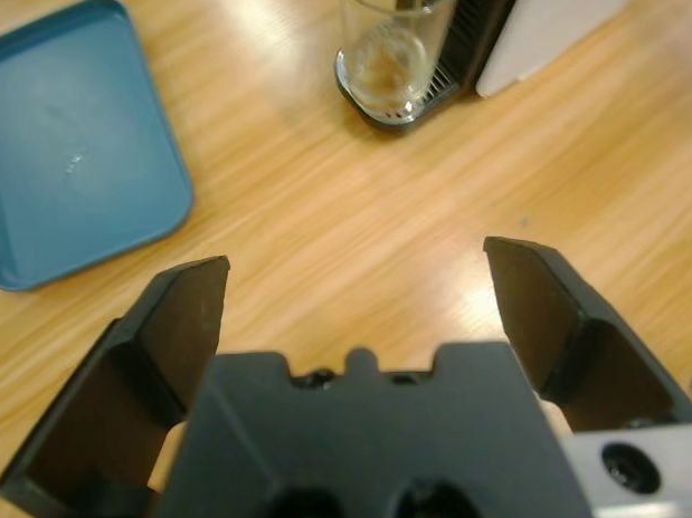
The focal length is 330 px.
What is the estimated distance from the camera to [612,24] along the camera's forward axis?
31.3 centimetres

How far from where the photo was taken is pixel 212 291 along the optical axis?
0.356ft

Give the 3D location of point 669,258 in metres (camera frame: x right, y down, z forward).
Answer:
(0.259, -0.001, 0.258)

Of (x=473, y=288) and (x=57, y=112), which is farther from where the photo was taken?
(x=57, y=112)

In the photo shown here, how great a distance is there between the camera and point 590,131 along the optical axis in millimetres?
285

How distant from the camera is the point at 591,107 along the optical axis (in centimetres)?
29.1

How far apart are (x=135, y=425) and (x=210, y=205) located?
0.22 meters

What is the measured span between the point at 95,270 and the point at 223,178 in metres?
0.12

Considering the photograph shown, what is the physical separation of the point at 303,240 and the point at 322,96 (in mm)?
128

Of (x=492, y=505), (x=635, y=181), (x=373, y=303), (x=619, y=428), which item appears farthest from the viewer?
(x=635, y=181)

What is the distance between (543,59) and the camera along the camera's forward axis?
0.29 metres

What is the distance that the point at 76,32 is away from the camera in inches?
12.01

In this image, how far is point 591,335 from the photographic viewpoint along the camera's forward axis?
7.1 centimetres

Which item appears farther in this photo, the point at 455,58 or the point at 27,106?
the point at 27,106

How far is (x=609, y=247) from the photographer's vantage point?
0.26 meters

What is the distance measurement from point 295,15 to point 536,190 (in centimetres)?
26.1

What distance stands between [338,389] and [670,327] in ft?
1.05

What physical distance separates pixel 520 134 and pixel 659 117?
130 mm

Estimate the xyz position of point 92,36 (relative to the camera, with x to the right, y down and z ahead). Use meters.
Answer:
(-0.226, -0.198, 0.304)

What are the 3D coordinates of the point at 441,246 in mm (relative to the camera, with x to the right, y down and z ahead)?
(75, -10, 262)

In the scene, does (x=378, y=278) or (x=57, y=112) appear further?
(x=57, y=112)

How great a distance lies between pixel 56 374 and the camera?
0.24 meters

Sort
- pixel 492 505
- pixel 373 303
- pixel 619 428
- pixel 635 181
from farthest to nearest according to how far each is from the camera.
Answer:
pixel 635 181
pixel 373 303
pixel 619 428
pixel 492 505
